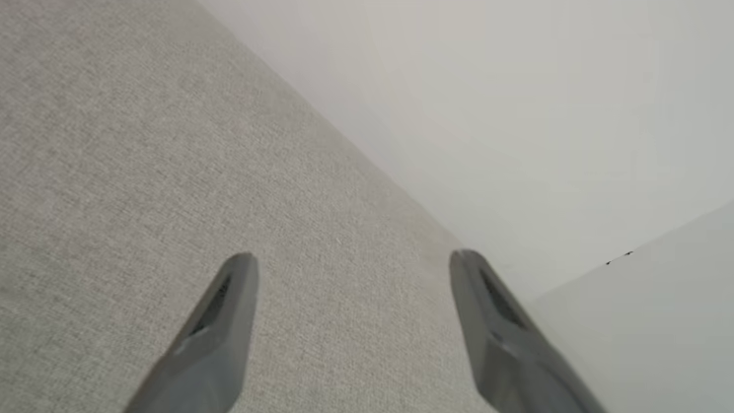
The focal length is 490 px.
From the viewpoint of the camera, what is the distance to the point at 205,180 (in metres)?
0.26

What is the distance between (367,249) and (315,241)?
0.183ft

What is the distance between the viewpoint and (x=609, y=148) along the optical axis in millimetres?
684

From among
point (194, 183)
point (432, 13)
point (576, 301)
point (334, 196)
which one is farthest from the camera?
point (576, 301)

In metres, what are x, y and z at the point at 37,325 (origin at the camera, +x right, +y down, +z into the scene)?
(-0.112, 0.041, 0.162)

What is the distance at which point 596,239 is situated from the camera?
796 millimetres

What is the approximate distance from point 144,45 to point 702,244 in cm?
86.3

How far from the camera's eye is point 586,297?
0.87m

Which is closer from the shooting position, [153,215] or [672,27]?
[153,215]

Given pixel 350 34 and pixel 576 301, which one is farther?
pixel 576 301

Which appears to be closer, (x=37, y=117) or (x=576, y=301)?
(x=37, y=117)

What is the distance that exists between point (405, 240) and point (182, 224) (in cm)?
21.2

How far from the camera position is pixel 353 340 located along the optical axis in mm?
279

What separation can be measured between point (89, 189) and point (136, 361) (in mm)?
75

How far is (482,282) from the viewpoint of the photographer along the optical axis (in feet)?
0.30

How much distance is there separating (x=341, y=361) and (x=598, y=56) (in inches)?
20.54

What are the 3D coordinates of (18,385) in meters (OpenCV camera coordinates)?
(-0.111, 0.057, 0.150)

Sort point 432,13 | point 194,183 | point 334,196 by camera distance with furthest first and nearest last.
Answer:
point 432,13, point 334,196, point 194,183

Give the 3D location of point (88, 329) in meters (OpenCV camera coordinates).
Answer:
(-0.101, 0.045, 0.173)

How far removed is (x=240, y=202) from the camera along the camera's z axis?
269 millimetres

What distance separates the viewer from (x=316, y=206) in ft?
1.07

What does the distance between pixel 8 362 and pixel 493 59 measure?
56.7 centimetres

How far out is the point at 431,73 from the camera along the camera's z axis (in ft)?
1.97
